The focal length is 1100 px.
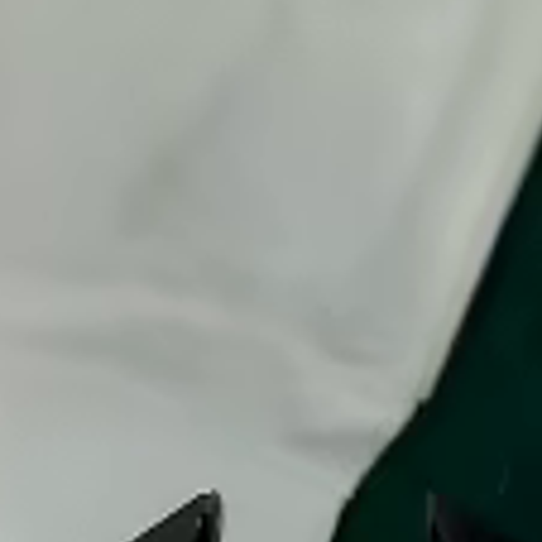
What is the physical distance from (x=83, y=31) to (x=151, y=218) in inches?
1.75

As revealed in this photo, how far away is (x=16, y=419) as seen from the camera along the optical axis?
0.30 m

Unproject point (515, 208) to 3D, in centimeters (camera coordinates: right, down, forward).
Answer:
(5.2, -1.3, 23.7)

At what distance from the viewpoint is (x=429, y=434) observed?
0.27 metres

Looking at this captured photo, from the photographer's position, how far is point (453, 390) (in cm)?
26.4

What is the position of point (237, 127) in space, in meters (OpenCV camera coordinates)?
(-0.007, -0.031, 0.243)

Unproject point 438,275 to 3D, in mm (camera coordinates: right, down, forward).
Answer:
(38, 1, 247)

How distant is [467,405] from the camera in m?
0.27

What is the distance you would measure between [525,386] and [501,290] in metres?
0.03

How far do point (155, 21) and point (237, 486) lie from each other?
4.79 inches

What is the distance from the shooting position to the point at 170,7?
23.6 cm

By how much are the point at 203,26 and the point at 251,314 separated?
0.07m

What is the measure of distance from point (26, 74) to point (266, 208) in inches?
2.43

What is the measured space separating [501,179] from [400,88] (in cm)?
2.9

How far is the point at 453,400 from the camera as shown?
0.869 ft

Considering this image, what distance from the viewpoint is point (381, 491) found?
284 millimetres

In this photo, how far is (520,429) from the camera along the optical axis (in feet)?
0.86

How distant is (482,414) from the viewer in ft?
0.87
